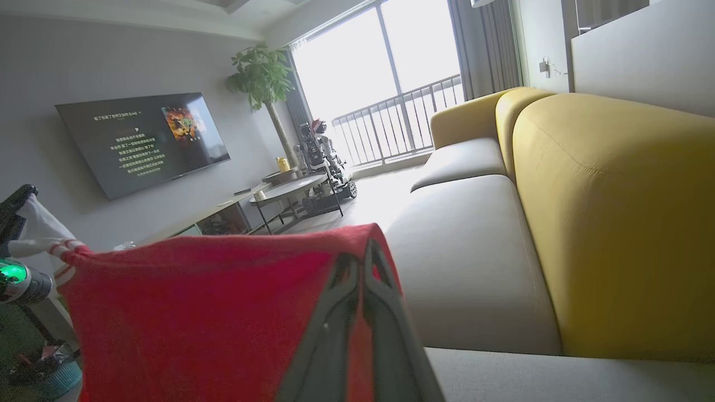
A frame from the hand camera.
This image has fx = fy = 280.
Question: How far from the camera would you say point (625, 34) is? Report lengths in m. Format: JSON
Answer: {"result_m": 0.79}

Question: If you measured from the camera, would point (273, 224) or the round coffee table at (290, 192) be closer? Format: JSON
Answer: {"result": "round coffee table at (290, 192)"}

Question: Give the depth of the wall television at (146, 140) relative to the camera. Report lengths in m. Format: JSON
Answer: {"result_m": 2.30}

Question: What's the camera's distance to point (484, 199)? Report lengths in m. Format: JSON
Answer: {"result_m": 1.21}

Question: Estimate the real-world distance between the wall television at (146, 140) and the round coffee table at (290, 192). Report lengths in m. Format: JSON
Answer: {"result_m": 1.28}

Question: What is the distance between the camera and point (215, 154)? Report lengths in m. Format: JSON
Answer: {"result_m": 2.87}

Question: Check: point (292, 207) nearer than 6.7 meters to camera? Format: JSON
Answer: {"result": true}

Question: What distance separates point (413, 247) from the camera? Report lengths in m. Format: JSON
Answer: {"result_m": 1.01}

